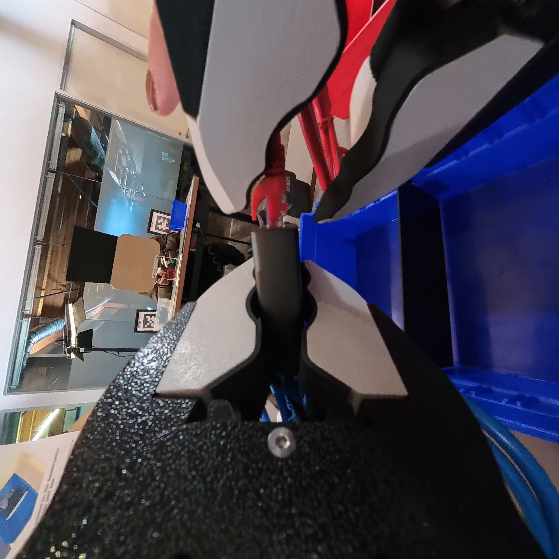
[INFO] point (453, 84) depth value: 0.2 feet
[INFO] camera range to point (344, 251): 1.2 feet
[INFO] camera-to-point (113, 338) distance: 10.9 feet
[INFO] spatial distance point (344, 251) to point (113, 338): 12.9 feet
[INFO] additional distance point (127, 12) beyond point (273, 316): 10.2 feet
